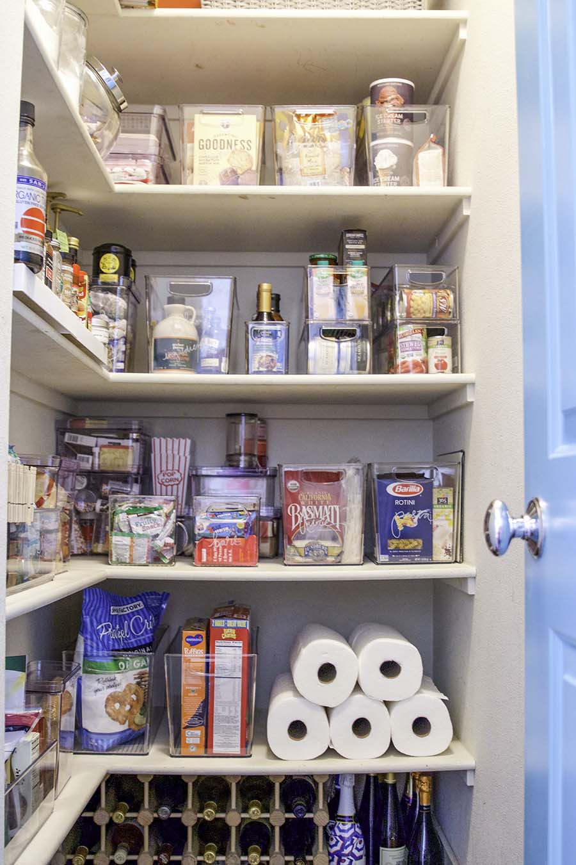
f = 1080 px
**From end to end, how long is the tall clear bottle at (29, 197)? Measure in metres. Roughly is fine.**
0.3 meters, roughly.

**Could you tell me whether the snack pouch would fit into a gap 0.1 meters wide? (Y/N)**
N

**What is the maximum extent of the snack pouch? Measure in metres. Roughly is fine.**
close to 0.3 meters

